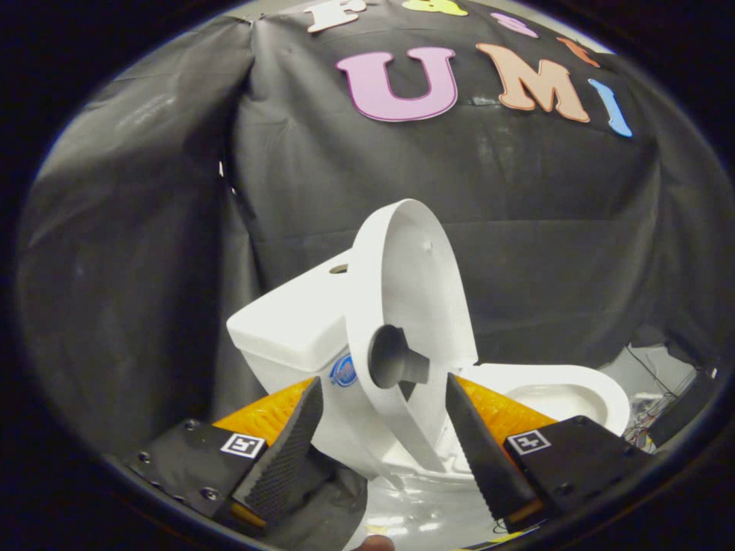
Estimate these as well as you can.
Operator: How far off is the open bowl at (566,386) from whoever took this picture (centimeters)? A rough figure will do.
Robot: 34
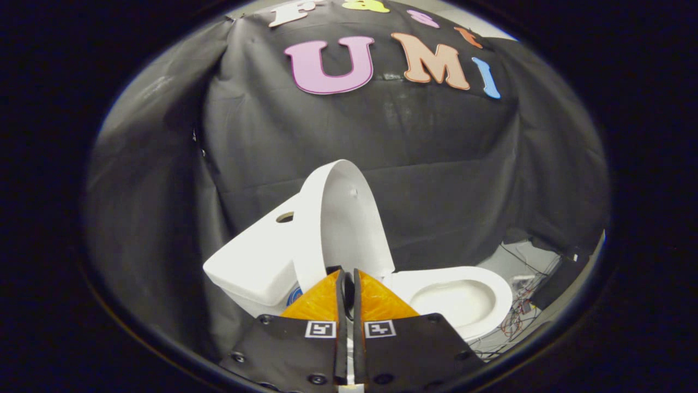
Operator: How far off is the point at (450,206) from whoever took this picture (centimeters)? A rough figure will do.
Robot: 72
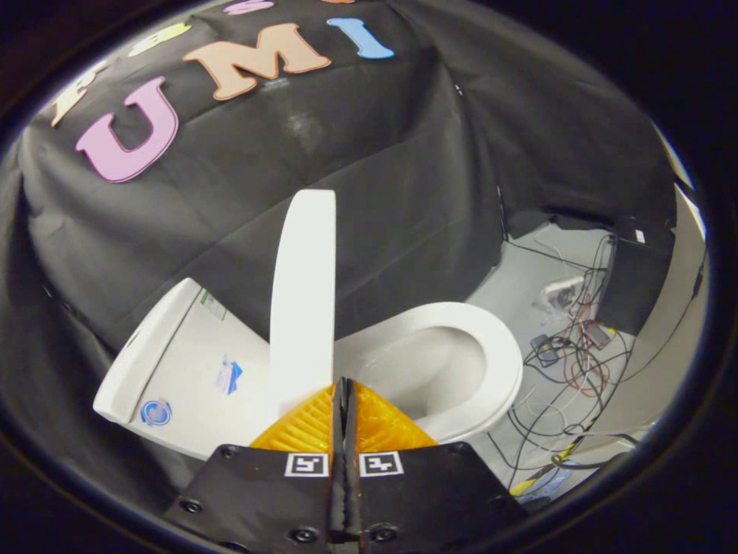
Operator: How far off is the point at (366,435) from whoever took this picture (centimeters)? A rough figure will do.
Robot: 8
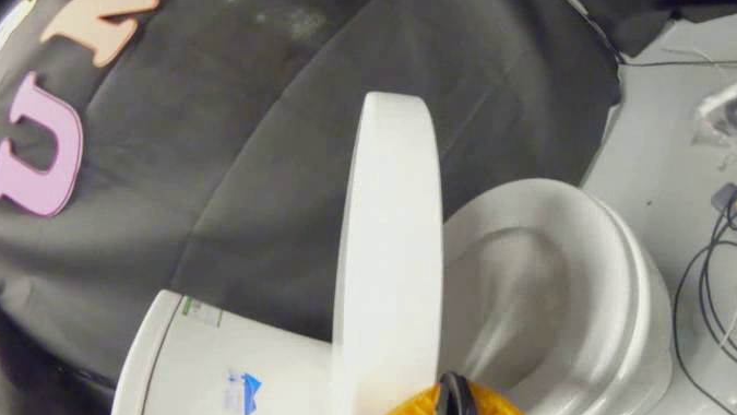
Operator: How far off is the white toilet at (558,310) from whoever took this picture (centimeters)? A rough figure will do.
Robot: 25
